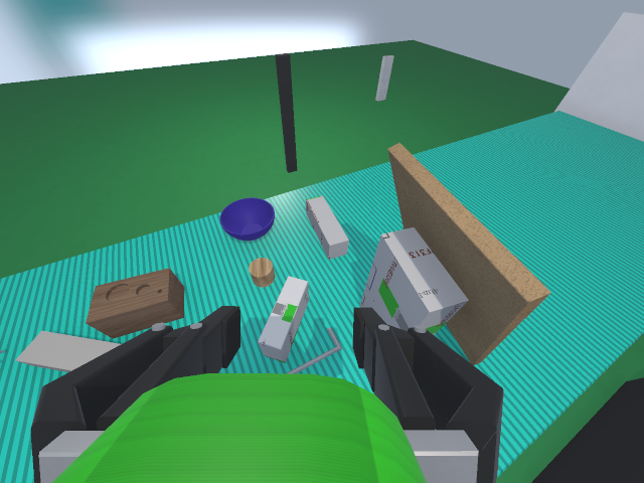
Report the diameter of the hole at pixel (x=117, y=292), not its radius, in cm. 2.6
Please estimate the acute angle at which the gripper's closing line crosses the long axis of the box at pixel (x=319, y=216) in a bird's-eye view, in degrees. 69
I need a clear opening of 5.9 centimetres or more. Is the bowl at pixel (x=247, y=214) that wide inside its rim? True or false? true
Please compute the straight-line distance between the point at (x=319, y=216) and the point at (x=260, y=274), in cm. 14.1
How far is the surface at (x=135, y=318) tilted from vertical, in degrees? 0
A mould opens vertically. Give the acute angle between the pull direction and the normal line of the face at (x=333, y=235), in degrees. 0
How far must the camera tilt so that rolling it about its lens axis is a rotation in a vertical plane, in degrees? 49
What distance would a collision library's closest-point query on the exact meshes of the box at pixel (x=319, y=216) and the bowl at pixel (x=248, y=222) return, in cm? 6.2
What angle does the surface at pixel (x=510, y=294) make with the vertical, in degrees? 24
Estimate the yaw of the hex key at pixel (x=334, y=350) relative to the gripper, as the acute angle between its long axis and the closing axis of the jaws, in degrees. 27
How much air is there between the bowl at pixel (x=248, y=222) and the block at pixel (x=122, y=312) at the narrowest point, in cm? 9.5
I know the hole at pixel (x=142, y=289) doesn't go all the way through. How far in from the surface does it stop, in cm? 0.6
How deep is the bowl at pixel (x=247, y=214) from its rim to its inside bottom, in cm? 4.0
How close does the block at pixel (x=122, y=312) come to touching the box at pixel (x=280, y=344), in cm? 12.8
